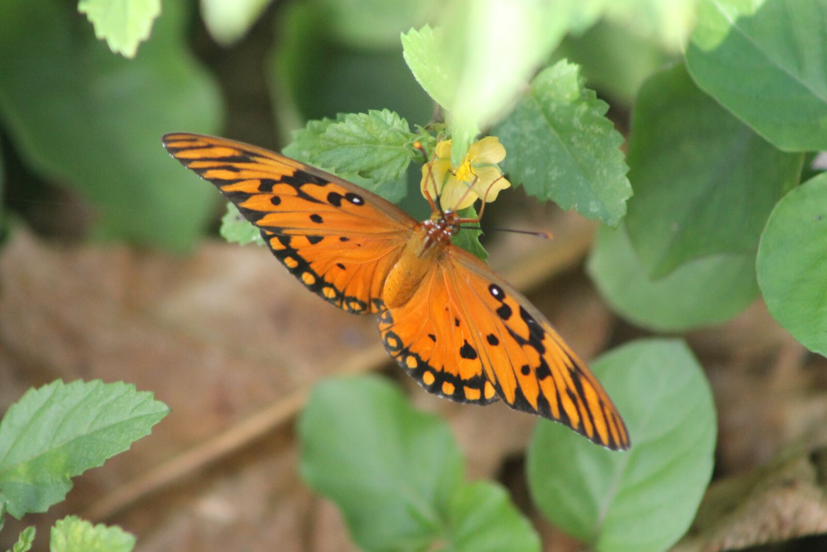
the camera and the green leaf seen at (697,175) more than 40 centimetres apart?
no
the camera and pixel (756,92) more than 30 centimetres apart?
no
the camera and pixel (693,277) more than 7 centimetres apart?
yes
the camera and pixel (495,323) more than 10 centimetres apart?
yes
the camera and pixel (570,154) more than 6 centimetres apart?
yes
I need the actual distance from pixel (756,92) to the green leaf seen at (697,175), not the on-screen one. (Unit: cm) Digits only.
2.2
